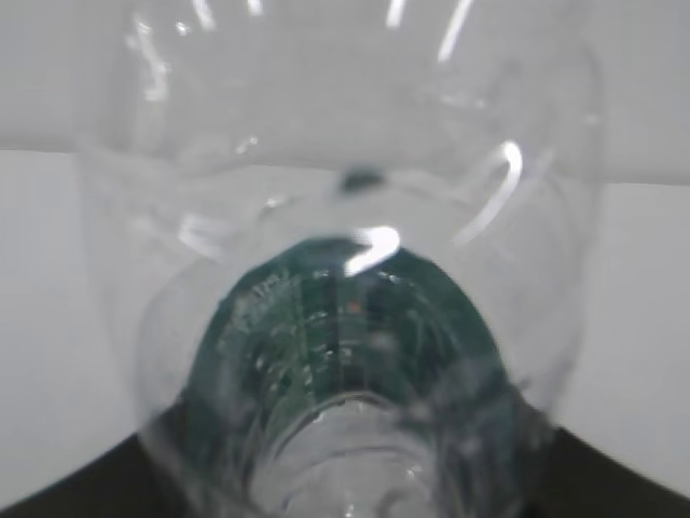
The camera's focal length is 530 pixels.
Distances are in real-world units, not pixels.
Please estimate how far point (68, 198) lies from point (16, 433). A rough figure will do. Reply in plain English. As the crow flies, point (68, 198) to point (16, 433) is 176mm.
Determine whether point (16, 433) is positioned farther from the camera than point (68, 198). No
Note to self: check how much farther point (672, 307) is from the camera than point (38, 400). A rough figure will do. Reply in plain English. The extra depth of point (672, 307) over point (38, 400) is 67mm.
